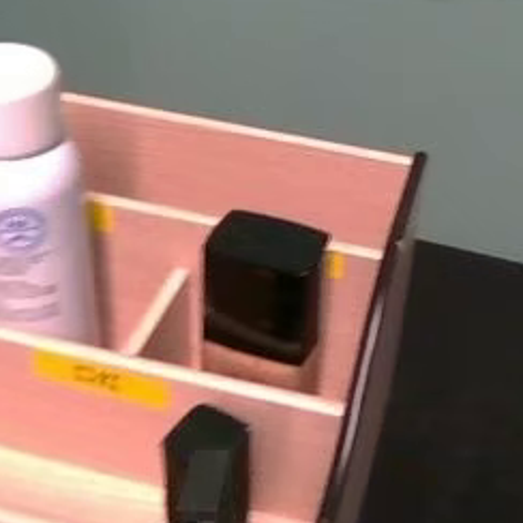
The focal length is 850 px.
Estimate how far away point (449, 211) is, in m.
0.545
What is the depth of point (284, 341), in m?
0.286
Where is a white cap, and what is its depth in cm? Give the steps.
Pixel: (3, 103)
Opposite edges: (2, 43), (2, 157)
Size in the image = 157 - 43 = 114 px
Real size ~ 3.8 cm
Distance from the camera = focal length * real size / size in the image = 850 * 3.8 / 114 = 28.3 cm
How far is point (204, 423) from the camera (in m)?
0.244
